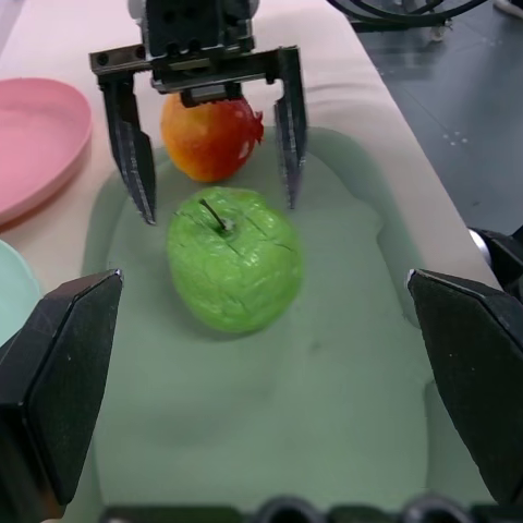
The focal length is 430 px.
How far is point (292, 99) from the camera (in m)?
0.212
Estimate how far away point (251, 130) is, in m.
0.291
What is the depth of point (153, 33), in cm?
19.3
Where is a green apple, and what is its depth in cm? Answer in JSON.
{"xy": [233, 259], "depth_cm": 19.4}
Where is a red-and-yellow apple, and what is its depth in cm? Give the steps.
Position in the image: (209, 136)
Endpoints: (161, 136), (258, 142)
Span in pixels = √((258 − 161)² + (142 − 136)²) = 97 px
Physical span ≈ 6.6 cm
Distance = focal length × physical span ÷ span in pixels = 430 × 6.6 ÷ 97 = 29.3 cm
